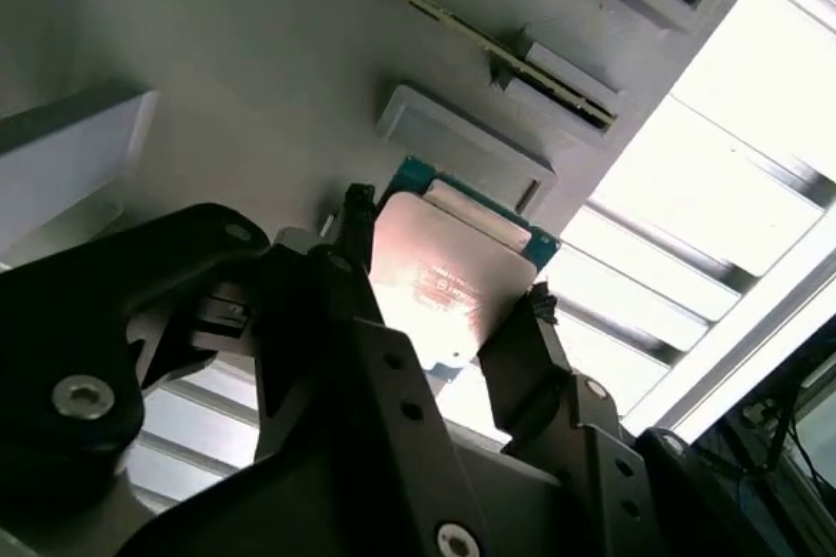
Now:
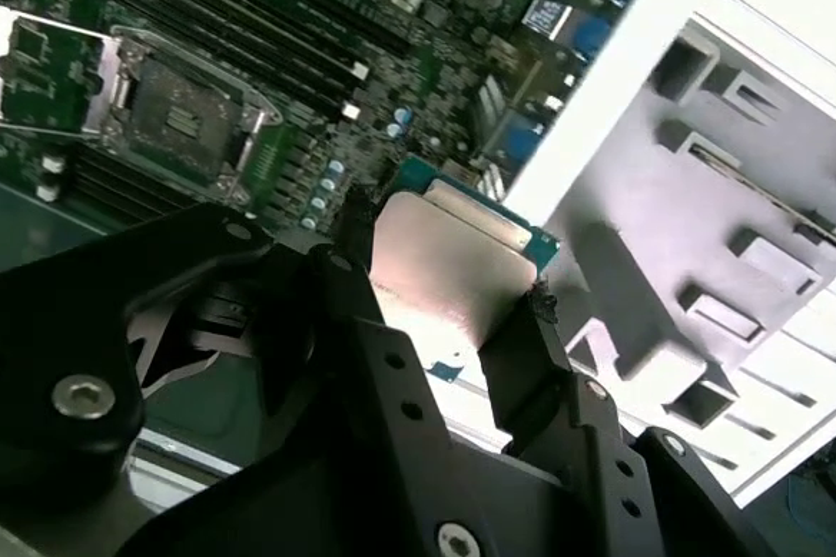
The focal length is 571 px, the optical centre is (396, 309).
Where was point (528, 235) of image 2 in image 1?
moved
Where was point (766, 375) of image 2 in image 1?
hidden
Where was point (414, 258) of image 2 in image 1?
moved
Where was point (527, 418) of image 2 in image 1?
on the gripper
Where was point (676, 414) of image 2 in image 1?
hidden
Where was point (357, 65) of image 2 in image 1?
out of view
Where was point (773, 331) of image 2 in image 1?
hidden
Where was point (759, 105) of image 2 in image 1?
out of view
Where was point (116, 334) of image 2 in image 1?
on the gripper
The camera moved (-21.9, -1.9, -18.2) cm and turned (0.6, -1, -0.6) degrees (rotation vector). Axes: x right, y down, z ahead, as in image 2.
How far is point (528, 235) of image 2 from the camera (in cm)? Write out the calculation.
Same point in image 1: it moved, so can't triangulate
Estimated depth ≈ 14.1 cm
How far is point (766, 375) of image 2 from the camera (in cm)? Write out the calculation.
Same point in image 1: hidden, so can't triangulate
Estimated depth ≈ 42.4 cm
